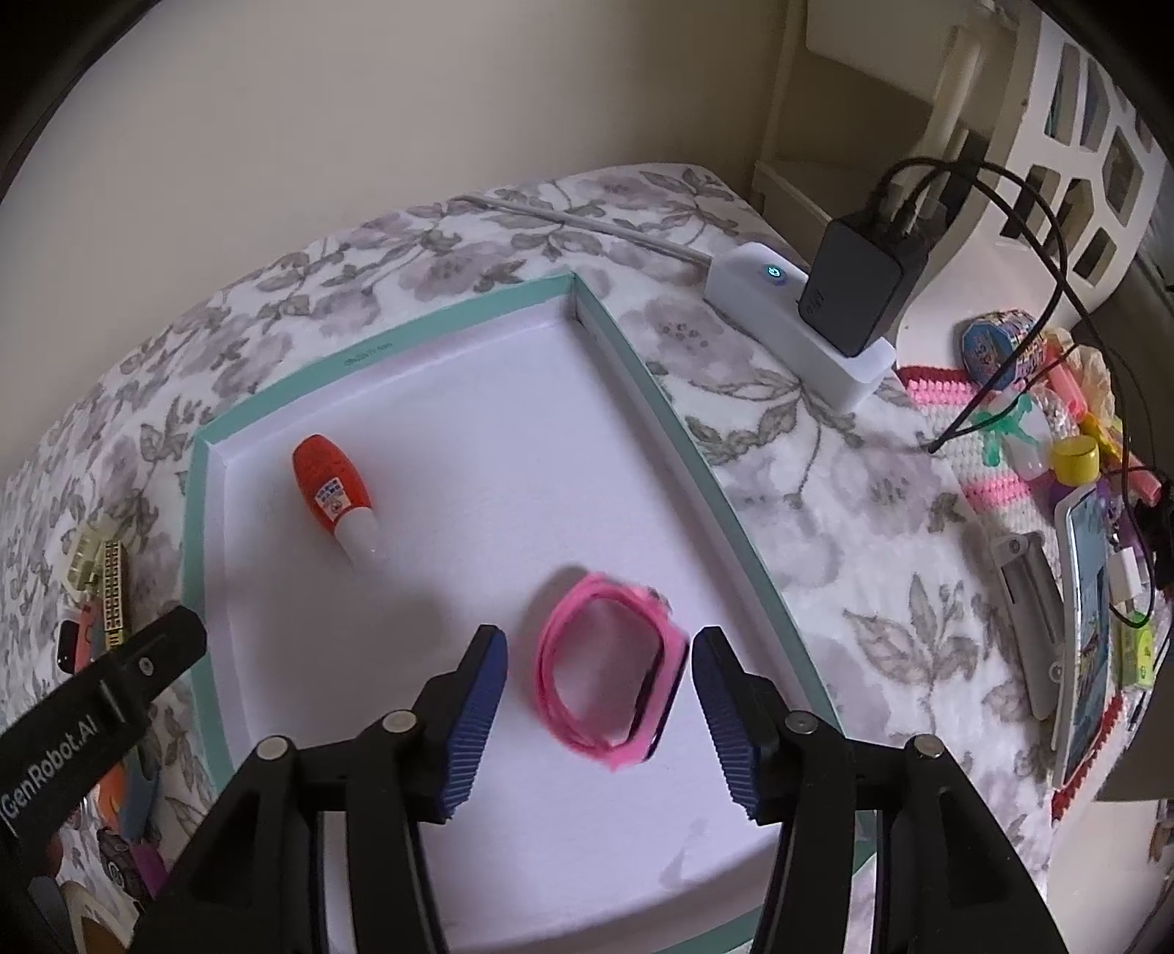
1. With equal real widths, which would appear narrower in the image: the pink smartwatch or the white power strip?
the white power strip
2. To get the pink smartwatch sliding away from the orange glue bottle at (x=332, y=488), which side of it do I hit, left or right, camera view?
left
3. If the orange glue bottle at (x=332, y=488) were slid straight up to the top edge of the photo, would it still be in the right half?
no
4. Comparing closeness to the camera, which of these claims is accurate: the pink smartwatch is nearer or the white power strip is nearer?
the pink smartwatch is nearer
